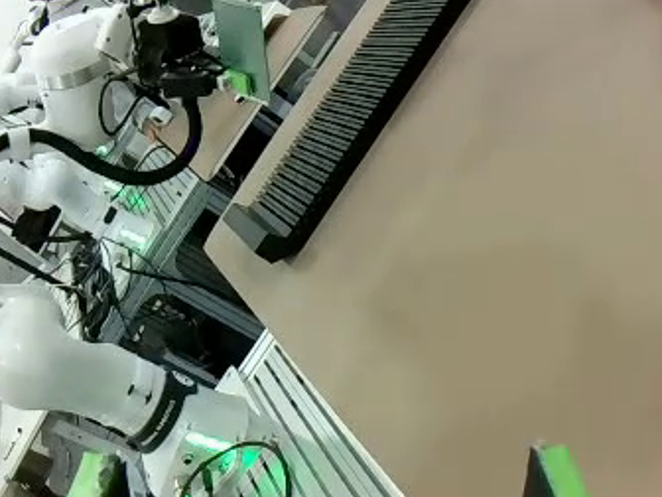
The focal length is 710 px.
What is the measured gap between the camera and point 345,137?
86.3 cm

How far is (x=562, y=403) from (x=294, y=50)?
67.04 inches

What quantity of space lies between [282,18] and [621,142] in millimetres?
1855

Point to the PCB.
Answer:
(245, 44)

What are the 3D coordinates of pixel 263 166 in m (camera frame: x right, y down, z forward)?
(-0.106, -0.128, 1.098)

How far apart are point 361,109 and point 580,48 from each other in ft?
1.045

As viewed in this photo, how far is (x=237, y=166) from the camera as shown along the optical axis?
209.3 centimetres

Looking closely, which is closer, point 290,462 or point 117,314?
point 290,462

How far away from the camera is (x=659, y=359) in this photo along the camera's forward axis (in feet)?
1.308

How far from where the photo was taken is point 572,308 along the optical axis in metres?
0.479

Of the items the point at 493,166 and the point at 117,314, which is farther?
the point at 117,314

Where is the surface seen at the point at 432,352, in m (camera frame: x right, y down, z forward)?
(0.084, 0.085, 0.575)

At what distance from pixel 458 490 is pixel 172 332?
2133 mm

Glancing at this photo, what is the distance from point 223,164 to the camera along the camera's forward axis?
6.797 feet

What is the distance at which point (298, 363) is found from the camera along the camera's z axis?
0.727 m

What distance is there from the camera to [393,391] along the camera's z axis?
23.07 inches

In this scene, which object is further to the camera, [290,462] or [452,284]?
[290,462]

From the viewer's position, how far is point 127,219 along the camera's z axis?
212.3cm
